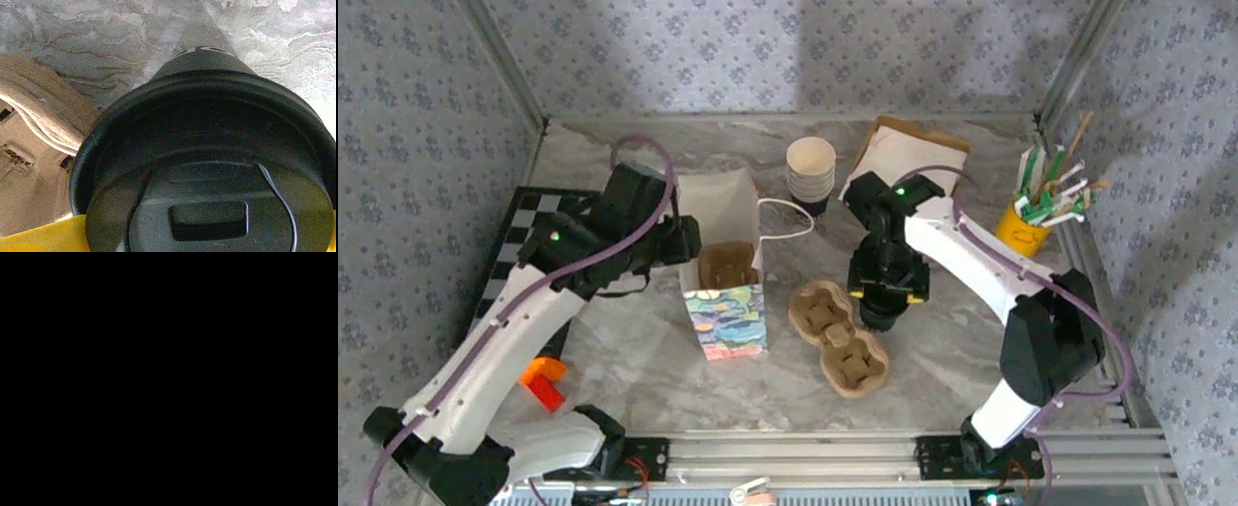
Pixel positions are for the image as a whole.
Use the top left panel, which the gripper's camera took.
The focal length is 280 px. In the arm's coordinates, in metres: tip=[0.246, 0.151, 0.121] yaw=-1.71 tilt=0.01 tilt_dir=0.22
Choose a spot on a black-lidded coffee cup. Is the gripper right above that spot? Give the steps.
Black-lidded coffee cup: pixel (207, 185)
Spot straight below the gripper: (211, 226)
Offset right in the picture: about -0.002 m
Offset up in the picture: about 0.026 m
Picture right, in the arm's axes = (cos(yaw), sin(yaw)) = (cos(-1.71), sin(-1.71)) = (-0.139, -0.990)
Picture up, in the arm's axes = (-sin(yaw), cos(yaw)) = (0.990, -0.139)
Move = offset right * picture right + offset up * picture up = -0.002 * (-0.139, -0.990) + 0.026 * (0.990, -0.139) = (0.026, -0.002) m
Goal = tip + move = (0.246, 0.151) + (0.026, -0.002) = (0.272, 0.149) m
Distance to move = sqrt(0.026^2 + (-0.002)^2) = 0.026 m
Lined up (within 0.02 m)? 0.026 >= 0.02, so no
